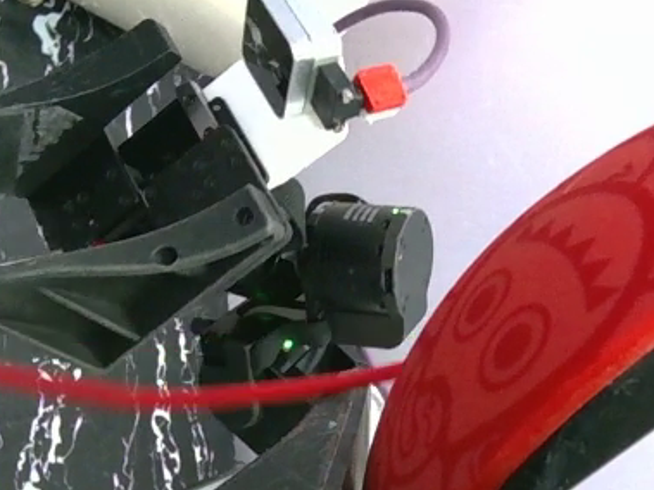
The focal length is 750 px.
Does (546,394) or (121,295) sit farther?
(121,295)

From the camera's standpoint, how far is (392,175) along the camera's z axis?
797 mm

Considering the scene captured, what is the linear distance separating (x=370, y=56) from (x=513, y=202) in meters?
0.224

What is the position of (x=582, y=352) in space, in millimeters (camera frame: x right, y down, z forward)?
(25, 10, 69)

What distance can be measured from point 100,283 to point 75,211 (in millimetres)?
64

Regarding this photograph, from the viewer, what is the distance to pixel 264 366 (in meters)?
0.398

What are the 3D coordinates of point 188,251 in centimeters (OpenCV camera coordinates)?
(-5.1, 0.3, 28.9)

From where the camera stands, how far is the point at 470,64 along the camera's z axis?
76.3cm

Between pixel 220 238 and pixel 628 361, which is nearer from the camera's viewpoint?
pixel 628 361

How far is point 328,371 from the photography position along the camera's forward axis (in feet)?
1.368

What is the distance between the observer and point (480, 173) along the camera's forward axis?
29.71 inches

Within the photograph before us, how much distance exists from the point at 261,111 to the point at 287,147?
0.77 inches

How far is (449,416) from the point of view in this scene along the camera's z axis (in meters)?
0.081

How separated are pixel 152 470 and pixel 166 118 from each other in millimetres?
473

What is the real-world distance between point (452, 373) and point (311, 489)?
0.89 inches

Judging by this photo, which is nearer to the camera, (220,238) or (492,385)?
(492,385)

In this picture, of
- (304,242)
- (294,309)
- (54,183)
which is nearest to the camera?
(54,183)

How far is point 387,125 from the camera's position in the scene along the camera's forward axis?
0.802m

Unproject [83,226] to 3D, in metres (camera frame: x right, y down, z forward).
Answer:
(-0.106, -0.007, 0.342)

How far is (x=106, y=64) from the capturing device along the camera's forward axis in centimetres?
32.6

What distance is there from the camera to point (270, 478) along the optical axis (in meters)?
0.094

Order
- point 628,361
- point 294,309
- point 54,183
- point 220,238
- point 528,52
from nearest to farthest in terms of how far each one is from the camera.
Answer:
point 628,361, point 220,238, point 54,183, point 294,309, point 528,52

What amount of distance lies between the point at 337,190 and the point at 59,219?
49.8 cm
